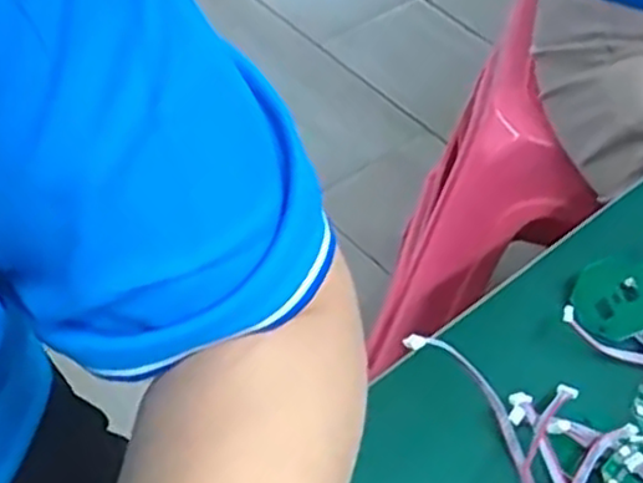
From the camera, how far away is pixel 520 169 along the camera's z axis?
2.698 feet

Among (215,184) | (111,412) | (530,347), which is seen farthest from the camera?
(111,412)

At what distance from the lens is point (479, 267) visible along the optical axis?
0.905 meters

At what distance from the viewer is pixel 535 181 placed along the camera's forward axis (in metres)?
0.806

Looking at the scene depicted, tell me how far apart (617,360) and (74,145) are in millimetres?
248

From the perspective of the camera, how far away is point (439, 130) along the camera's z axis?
60.10 inches

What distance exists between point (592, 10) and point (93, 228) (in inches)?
22.74

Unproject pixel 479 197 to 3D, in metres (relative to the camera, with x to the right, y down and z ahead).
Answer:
(0.166, -0.046, 0.891)

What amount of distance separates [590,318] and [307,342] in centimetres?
15.0

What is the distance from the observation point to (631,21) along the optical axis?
2.216 feet

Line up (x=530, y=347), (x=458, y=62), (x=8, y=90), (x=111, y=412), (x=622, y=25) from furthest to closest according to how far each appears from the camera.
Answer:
(x=458, y=62), (x=622, y=25), (x=111, y=412), (x=530, y=347), (x=8, y=90)

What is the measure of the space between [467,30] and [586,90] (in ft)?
3.317

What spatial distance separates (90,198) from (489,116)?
71.4 cm

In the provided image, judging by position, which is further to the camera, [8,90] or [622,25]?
[622,25]

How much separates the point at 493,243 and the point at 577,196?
0.340 feet

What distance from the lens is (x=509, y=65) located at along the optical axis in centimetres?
87.8

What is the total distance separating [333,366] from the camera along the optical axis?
11.32 inches

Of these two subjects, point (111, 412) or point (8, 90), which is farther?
point (111, 412)

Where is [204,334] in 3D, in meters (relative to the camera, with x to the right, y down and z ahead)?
(-0.036, 0.029, 0.259)

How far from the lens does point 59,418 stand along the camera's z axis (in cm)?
42.5

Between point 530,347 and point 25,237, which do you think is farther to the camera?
point 530,347

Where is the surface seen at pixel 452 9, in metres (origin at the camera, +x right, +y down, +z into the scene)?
(0.263, -0.467, 1.729)

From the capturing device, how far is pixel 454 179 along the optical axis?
36.64 inches
